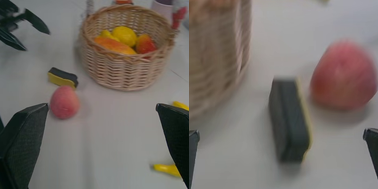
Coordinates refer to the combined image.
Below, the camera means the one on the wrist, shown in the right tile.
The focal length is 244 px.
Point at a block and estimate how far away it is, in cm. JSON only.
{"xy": [288, 120], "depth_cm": 18.7}
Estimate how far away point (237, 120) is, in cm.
22.4
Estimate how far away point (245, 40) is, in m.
0.207
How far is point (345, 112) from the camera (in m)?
0.232
